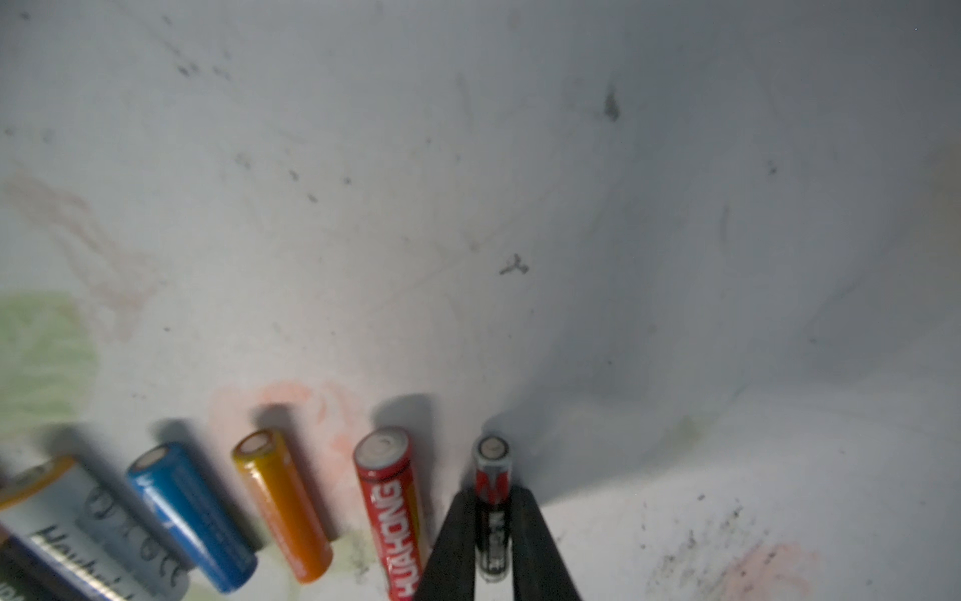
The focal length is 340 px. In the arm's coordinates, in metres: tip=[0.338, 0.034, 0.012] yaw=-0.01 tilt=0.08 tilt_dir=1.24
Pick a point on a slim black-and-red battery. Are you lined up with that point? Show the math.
Slim black-and-red battery: at (490, 468)
Where the gripper would land: (484, 501)
Error right in the picture ~ 0.001 m
Error up in the picture ~ 0.019 m
Picture right, in the arm's axes = (cos(yaw), sin(yaw)) = (cos(-0.01), sin(-0.01)) = (1.000, -0.010)
Picture up, in the arm's axes = (-sin(yaw), cos(yaw)) = (0.010, 1.000)
Move = error right * picture right + error up * picture up = 0.001 * (1.000, -0.010) + 0.019 * (0.010, 1.000) = (0.001, 0.019) m
New position = tip + move = (0.338, 0.034) + (0.001, 0.019) = (0.339, 0.053) m
Length of the move = sqrt(0.001**2 + 0.019**2) = 0.019 m
Lined up (within 0.02 m)? 0.019 < 0.02, so yes
